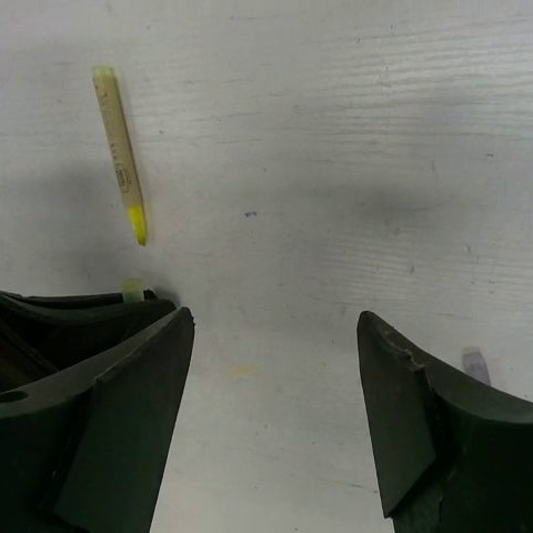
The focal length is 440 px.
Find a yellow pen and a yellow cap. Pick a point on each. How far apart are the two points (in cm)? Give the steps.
Yellow pen: at (103, 74), depth ≈ 24.9 cm
Yellow cap: at (138, 219), depth ≈ 27.2 cm
Offset across the image ≈ 8.2 cm
Depth offset = 27.2 - 24.9 = 2.3 cm
Distance = √(offset across the image² + depth offset²) = √(8.2² + 2.3²) = 8.5 cm
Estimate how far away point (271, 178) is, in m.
0.244
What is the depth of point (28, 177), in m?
0.295
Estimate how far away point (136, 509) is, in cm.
9.9
